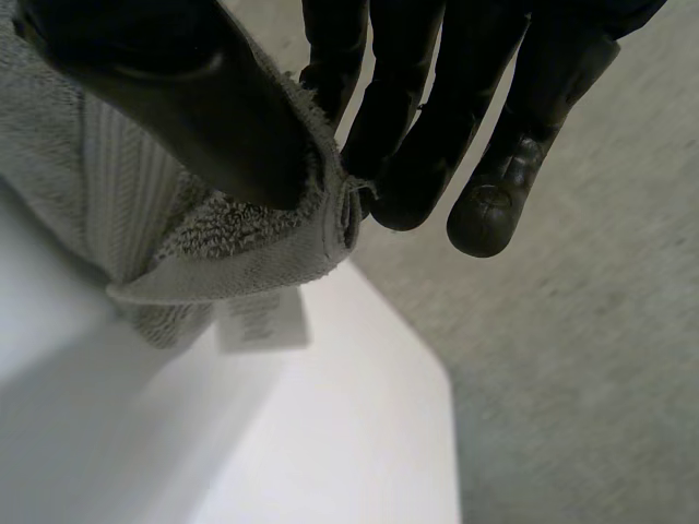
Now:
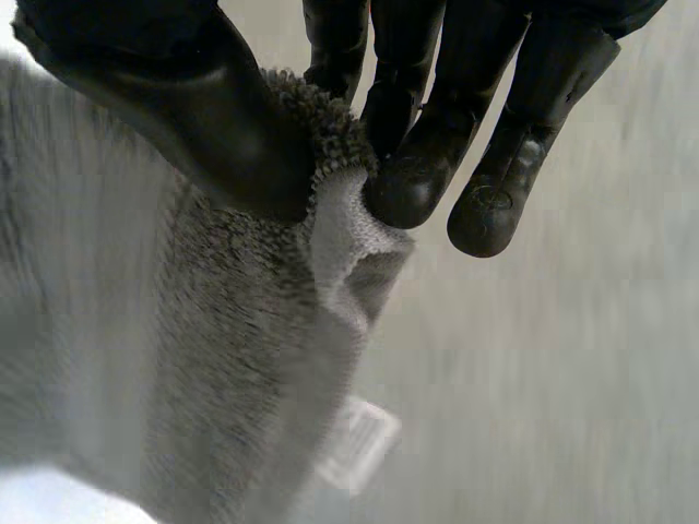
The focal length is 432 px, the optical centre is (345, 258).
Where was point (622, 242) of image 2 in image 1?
out of view
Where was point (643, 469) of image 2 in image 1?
out of view
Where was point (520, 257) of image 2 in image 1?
[669, 201]
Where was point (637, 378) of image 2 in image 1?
out of view
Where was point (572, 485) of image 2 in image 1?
out of view
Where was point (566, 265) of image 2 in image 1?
out of view
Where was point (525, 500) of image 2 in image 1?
out of view
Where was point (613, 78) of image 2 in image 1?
out of view
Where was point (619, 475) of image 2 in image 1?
out of view
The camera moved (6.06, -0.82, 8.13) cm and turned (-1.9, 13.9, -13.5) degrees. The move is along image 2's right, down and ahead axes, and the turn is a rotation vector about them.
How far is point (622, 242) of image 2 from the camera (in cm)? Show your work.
Match in image 1: out of view, so can't triangulate
Depth ≈ 58.8 cm
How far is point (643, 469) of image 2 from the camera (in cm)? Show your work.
Match in image 1: out of view, so can't triangulate
Depth ≈ 68.9 cm
